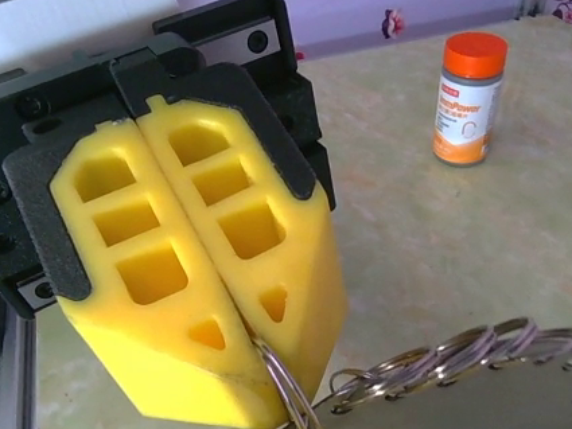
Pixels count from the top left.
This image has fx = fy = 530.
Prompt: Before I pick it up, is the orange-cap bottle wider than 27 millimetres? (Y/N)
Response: Y

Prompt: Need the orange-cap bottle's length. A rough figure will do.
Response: 115 millimetres

